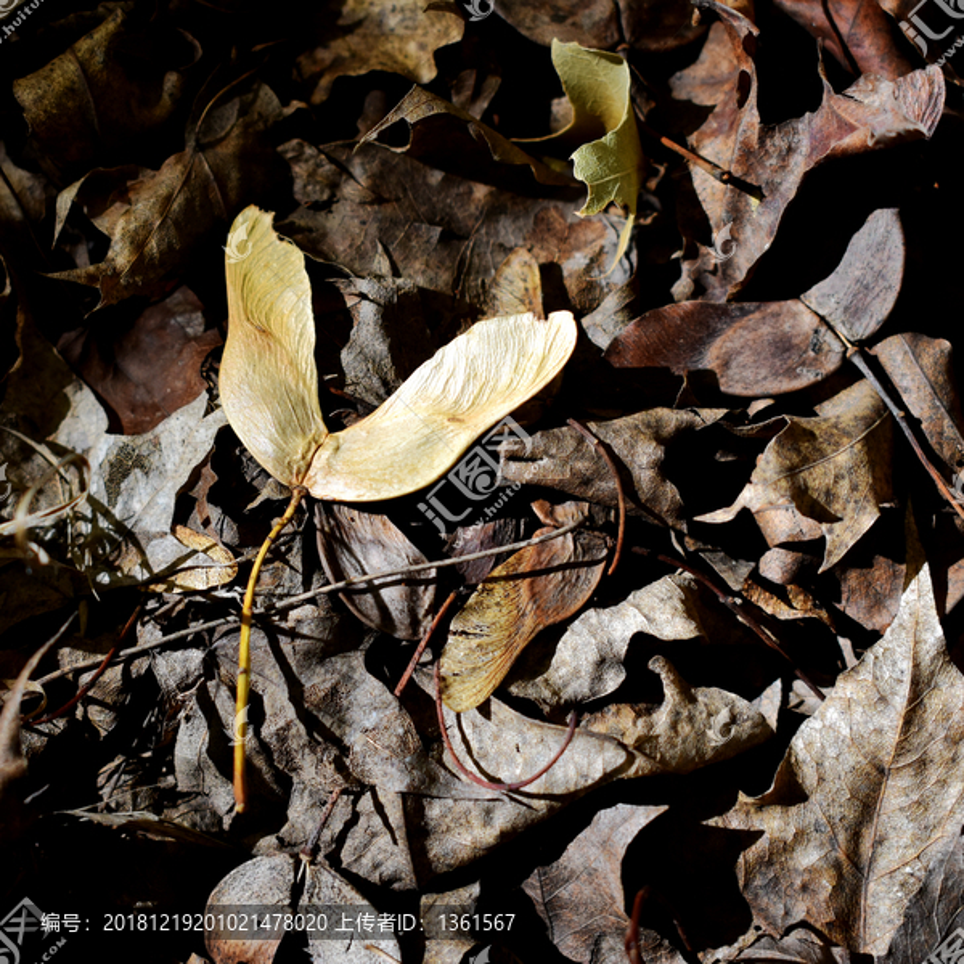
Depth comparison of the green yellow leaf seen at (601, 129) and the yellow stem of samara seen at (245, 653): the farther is the green yellow leaf.
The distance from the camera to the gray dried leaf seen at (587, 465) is 13 centimeters.
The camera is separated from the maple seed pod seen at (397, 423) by 13 centimeters.
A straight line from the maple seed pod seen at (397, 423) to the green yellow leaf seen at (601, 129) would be 5 centimeters long.
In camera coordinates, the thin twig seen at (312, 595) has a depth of 13 centimeters.
